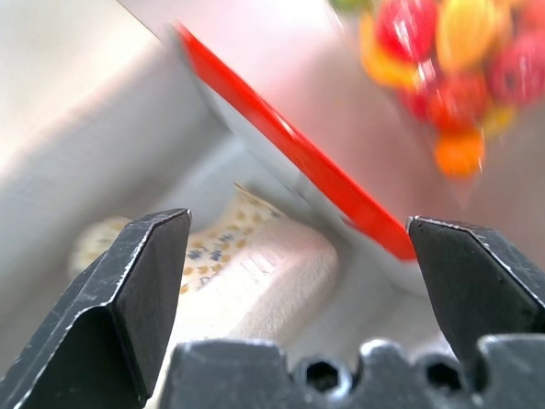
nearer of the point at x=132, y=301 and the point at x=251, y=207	The point at x=132, y=301.
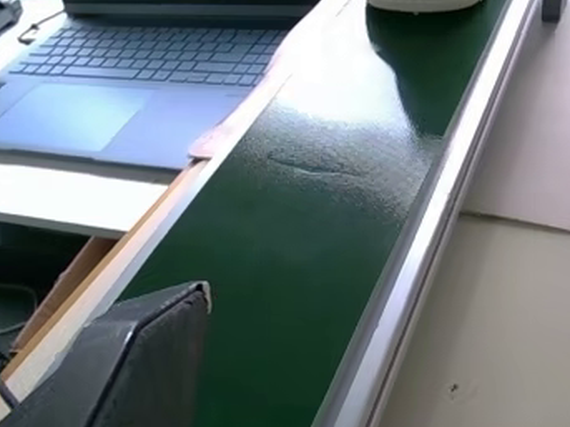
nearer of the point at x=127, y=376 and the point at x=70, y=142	The point at x=127, y=376.
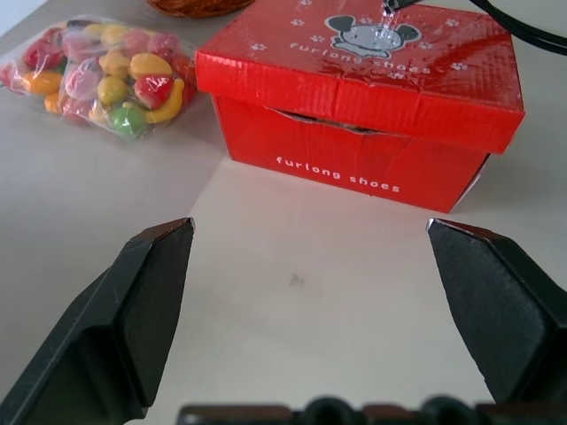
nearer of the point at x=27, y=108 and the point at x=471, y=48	The point at x=471, y=48.
